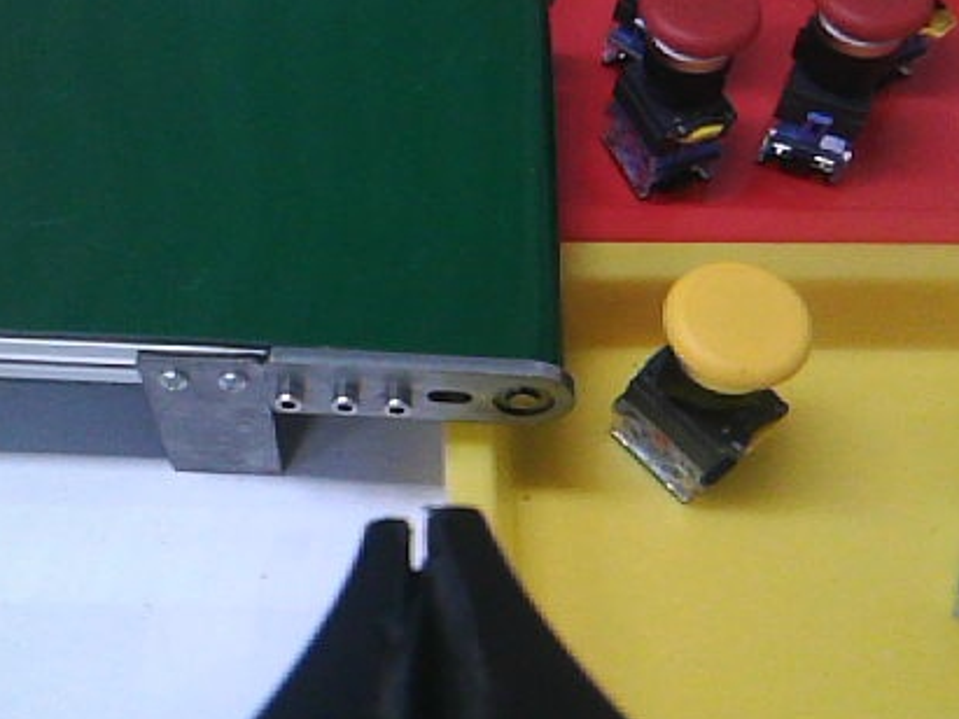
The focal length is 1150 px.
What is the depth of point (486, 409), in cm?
30.6
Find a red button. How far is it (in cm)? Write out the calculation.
Location: (698, 8)
Opposite edges: (640, 11), (759, 11)
Apparent size = 759 − 640 = 119 px
Real size ≈ 3.6 cm
Depth = focal length × real size / apparent size = 1150 × 3.6 / 119 = 34.8 cm
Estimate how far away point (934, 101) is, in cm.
44.3
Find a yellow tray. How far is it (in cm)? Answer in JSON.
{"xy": [766, 622], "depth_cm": 32.8}
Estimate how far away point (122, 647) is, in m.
0.323
